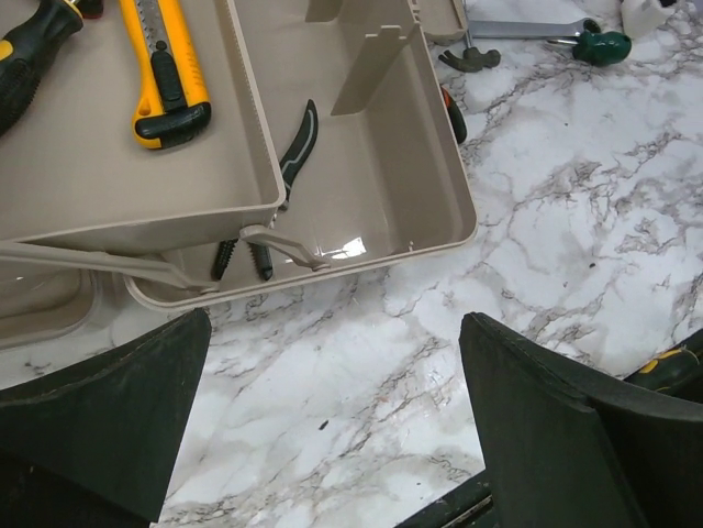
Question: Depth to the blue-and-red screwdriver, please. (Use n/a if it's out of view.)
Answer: n/a

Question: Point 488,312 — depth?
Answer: 394 millimetres

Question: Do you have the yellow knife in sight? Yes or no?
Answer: Yes

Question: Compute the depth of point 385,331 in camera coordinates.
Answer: 364 millimetres

